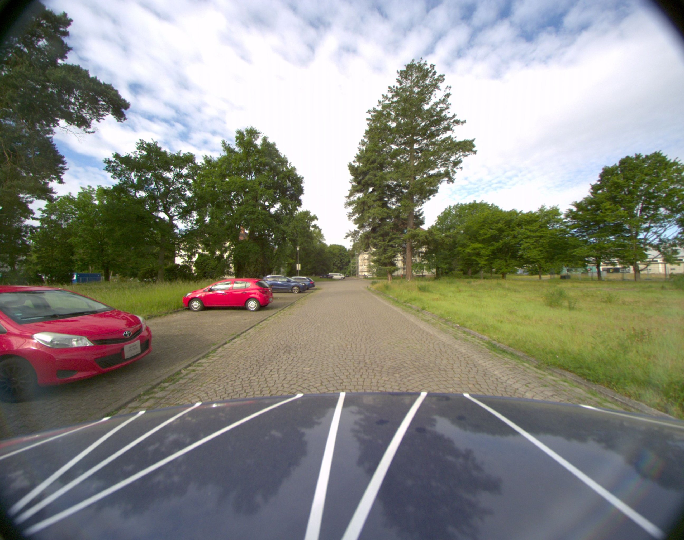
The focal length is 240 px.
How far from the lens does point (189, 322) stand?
29.4 ft

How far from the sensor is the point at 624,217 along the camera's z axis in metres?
19.7

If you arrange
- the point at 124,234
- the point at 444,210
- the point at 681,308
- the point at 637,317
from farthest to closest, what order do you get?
the point at 444,210 > the point at 124,234 > the point at 681,308 > the point at 637,317

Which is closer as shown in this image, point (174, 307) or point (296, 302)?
point (174, 307)

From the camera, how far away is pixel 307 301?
15170 mm

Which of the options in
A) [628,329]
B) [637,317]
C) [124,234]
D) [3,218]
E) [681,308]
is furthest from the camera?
[124,234]

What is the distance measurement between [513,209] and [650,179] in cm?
1786

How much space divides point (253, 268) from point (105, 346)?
56.4 meters

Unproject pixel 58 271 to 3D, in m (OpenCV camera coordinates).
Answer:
(-43.22, -0.15, 36.41)

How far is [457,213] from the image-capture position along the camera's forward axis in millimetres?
53533

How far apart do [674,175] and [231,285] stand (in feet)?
108

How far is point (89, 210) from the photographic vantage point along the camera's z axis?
124ft

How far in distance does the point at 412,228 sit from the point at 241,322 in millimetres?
27619

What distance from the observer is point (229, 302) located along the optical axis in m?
10.6

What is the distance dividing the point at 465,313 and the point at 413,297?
4.49m

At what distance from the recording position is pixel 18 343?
3151 millimetres

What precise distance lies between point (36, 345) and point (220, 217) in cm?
4179

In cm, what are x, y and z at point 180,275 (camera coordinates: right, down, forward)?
(-2484, 37, 3660)

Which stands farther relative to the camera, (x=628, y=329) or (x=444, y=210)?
(x=444, y=210)

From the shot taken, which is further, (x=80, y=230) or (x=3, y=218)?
(x=80, y=230)

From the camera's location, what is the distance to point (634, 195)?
2005cm

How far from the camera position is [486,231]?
3678 cm

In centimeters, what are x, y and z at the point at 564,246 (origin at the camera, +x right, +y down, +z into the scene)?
(2747, -322, 2984)
